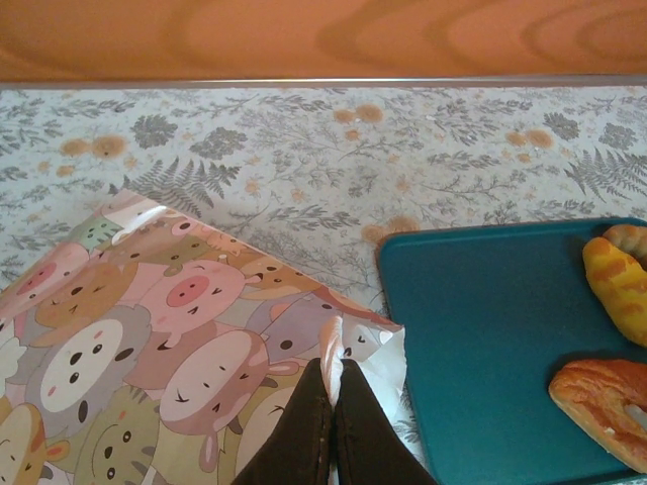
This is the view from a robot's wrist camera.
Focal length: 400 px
Question: What's the camera-distance offset of the surface at (425, 207) beyond the surface at (584, 403)? No need to be exact.
Answer: 14 cm

Question: Give the pixel coordinates of a teal tray.
Answer: (485, 334)

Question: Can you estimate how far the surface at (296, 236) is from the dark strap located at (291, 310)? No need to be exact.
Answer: not found

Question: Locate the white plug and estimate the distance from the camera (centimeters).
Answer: can't see any white plug

